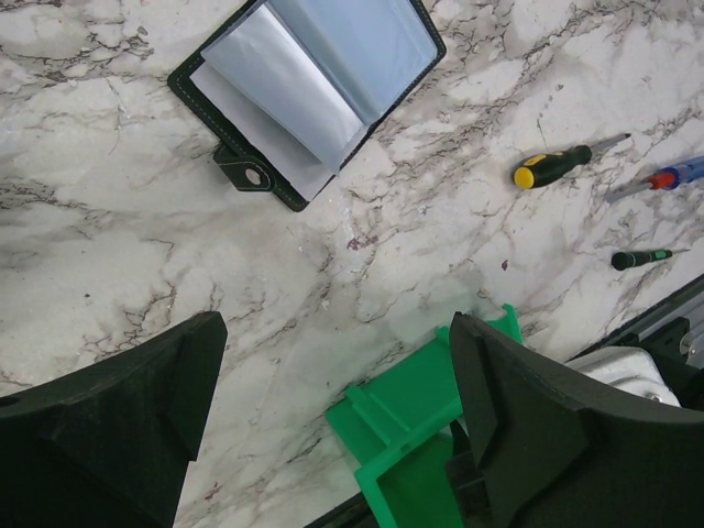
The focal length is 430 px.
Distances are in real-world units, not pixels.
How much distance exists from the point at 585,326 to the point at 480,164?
9.29 inches

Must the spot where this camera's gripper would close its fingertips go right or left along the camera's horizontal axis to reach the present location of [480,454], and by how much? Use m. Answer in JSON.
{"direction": "right", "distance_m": 0.041}

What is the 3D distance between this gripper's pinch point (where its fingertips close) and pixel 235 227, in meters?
0.14

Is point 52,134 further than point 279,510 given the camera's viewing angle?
No

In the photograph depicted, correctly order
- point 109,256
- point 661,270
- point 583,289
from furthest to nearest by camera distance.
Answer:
point 661,270
point 583,289
point 109,256

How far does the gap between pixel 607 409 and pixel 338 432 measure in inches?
10.31

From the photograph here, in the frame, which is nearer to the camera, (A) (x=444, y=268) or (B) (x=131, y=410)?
(B) (x=131, y=410)

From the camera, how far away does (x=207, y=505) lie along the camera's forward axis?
30.1cm

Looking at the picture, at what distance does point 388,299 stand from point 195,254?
145 mm

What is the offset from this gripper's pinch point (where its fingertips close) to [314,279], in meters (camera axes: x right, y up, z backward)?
(-0.022, 0.011, -0.149)

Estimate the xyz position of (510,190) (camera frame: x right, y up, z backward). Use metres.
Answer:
(0.131, 0.066, -0.363)

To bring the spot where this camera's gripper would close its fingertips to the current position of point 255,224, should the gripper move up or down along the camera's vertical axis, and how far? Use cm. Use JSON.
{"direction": "up", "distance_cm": 4.7}

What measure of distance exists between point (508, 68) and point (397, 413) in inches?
10.71

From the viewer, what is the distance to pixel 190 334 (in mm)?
120

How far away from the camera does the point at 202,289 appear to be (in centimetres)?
26.5

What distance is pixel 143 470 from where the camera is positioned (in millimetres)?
94

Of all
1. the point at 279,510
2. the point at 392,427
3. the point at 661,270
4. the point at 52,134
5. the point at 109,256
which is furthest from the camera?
the point at 661,270

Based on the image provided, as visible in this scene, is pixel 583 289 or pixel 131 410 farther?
pixel 583 289

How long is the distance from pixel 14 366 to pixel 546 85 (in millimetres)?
417

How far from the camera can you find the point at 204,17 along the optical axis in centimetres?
23.2

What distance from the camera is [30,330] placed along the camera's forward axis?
8.99 inches

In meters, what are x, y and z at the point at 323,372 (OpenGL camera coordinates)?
(-0.024, -0.076, -0.320)

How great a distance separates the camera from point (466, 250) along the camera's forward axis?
1.168ft

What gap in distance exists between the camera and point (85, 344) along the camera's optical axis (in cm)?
24.2

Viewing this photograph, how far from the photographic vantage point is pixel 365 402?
1.015ft

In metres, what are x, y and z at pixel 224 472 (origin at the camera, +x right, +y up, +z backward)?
(-0.092, -0.143, -0.301)

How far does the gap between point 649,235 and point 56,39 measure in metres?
0.55
